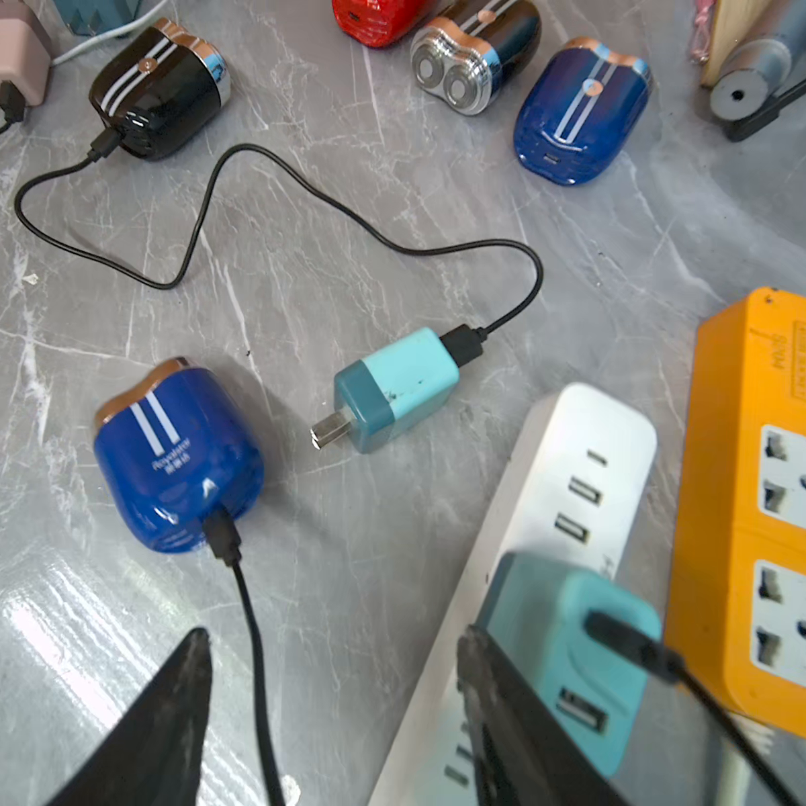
Along the line the hand is pointing, how far ahead of the fingertips does the white power strip at [563, 508] lie?
6.6 centimeters

Along the line the hand is pointing, how far ahead of the fingertips does the blue electric shaver at [586, 102] lie?
20.5 centimeters

Along the line the hand is pointing, how far ahead of the fingertips does the black shaver at [160, 91] lie?
21.6 centimeters

Along the line the hand is pointing, how far ahead of the fingertips does the teal charger plug at [398, 384] lie?
9.3 centimeters

